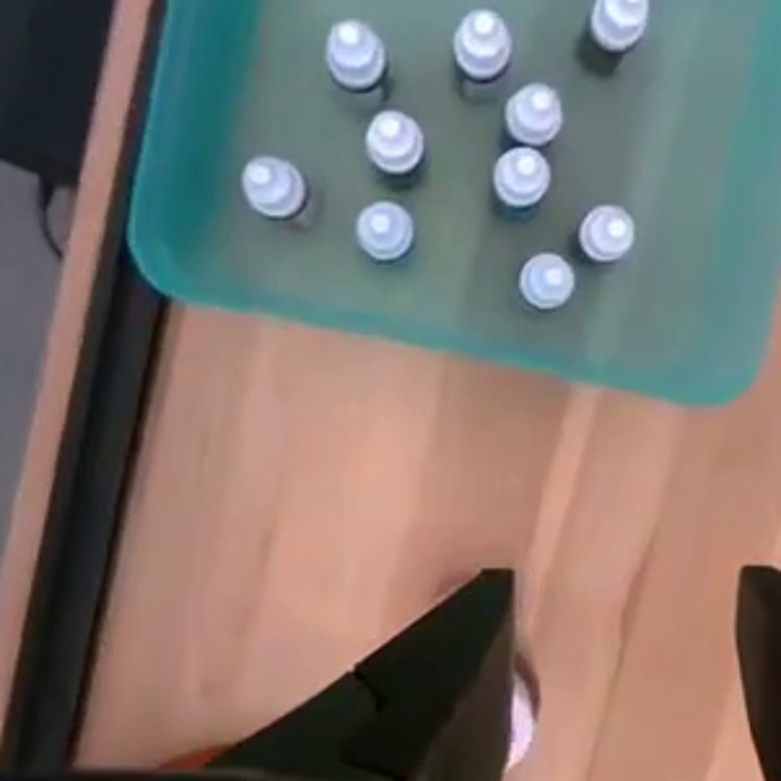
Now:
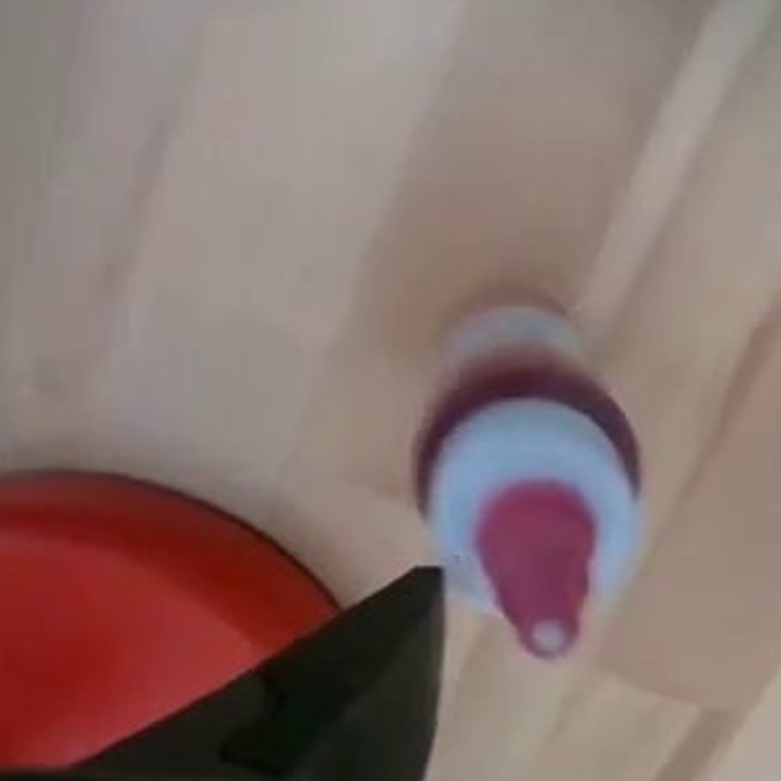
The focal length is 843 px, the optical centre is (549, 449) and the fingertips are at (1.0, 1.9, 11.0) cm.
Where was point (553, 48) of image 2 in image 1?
[481, 453]
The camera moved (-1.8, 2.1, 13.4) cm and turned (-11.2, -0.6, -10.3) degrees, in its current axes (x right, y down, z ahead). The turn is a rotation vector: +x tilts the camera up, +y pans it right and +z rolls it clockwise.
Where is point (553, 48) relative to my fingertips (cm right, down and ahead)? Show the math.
In image 1: (481, 453)
Lens distortion: small
Corrected for the turn = (481, 453) rotated by (11.2, 0.6, 10.3) degrees = (504, 275)
Disparity in y = 275 - 48 = 227 px
Pixels from centre = 275 - 449 = -174 px
Depth = (focal length * move down - pixels from centre * move ahead) / disparity = (843 * 2.1 - (-174) * 13.4) / 227 = (1770.3 - (-2331.6)) / 227 = 4101.9 / 227 = 18.1 cm
Right of the camera = (x - centre x) * depth / focal length = (553 - 549) * 18.1 / 843 = 0.1 cm
Down from the camera = (y - centre y) * depth / focal length = (48 - 449) * 18.1 / 843 = -8.6 cm
From the fingertips = (right, down, depth) - fingertips = (0.1, -8.6, 18.1) - (1.0, 1.9, 11.0) = (-0.9, -10.5, 7.1) cm
If I closed now, would that point be between the fingertips? no
